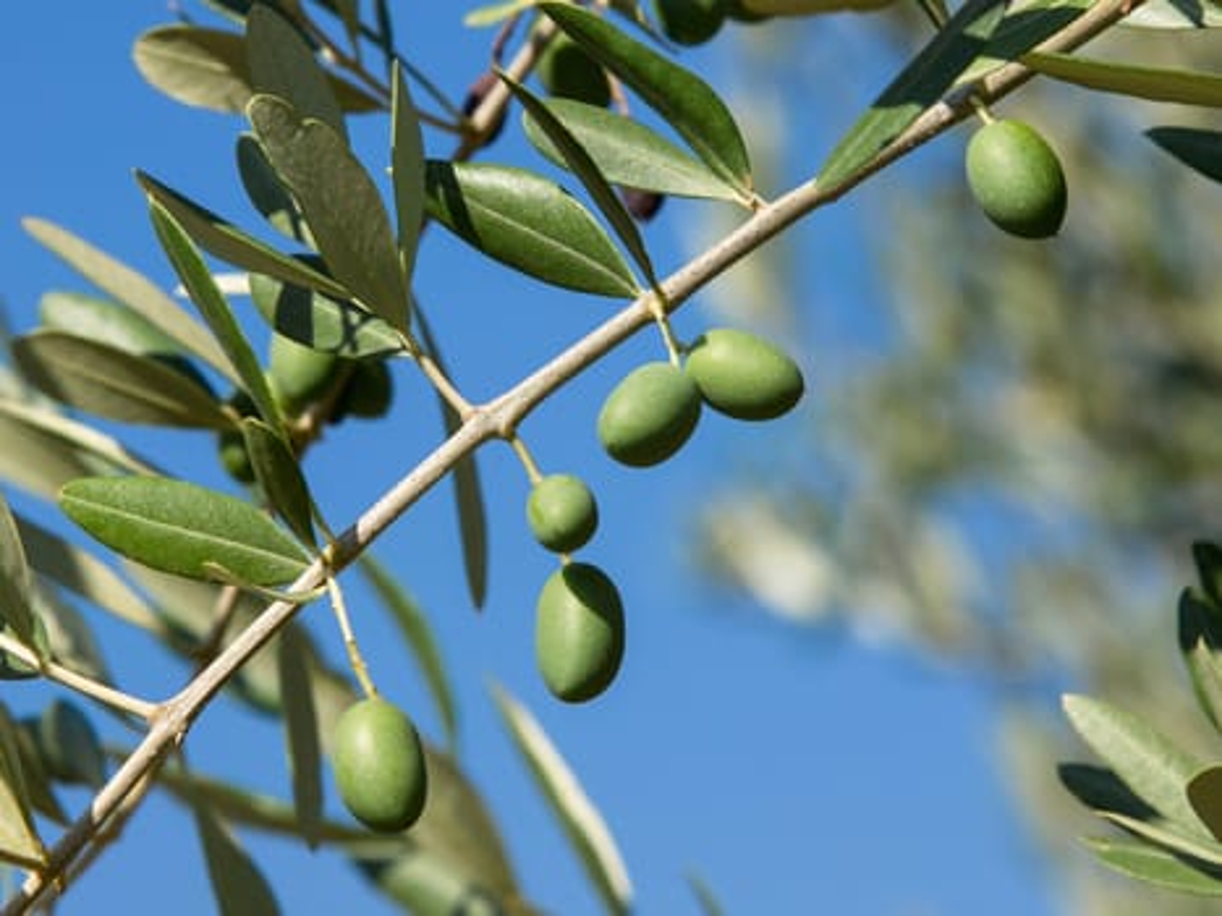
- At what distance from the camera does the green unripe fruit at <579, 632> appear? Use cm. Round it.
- Around 50 centimeters
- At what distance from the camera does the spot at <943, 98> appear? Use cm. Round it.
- Around 50 centimeters
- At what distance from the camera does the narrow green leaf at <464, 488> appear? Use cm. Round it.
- Around 58 centimeters
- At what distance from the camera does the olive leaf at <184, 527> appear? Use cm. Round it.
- Around 50 centimeters
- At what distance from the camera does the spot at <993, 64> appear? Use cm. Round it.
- Around 49 centimeters
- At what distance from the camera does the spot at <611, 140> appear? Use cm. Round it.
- Around 53 centimeters
